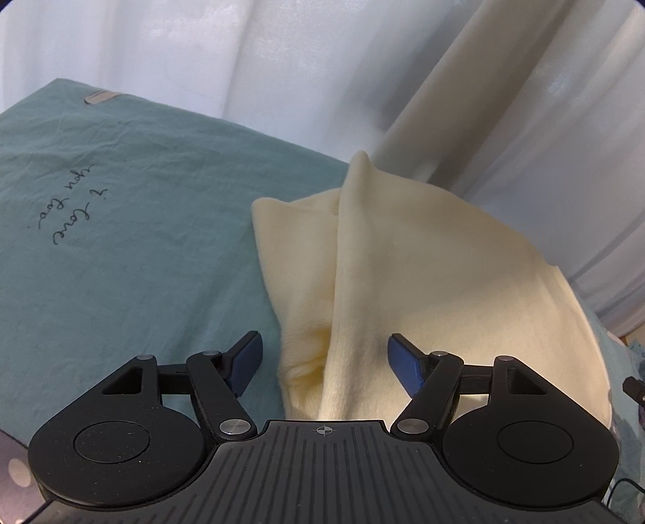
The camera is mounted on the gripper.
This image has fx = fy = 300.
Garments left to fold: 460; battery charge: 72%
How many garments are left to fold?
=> There are 460 garments left to fold.
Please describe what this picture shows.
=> A dark two-fingered gripper is positioned before a folded cream cloth lying on a blue-green fabric surface, with sheer white drapery in the background.
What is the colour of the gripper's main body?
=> Black and dark grey
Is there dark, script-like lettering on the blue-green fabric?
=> Yes, dark script-like lettering is visible on the blue-green fabric.
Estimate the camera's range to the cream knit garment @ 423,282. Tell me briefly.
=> I'd say 8.1 inches.
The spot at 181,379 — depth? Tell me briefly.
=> 3.4 inches or so.
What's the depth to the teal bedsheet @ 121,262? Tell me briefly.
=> Roughly 6.2 inches from the viewpoint.
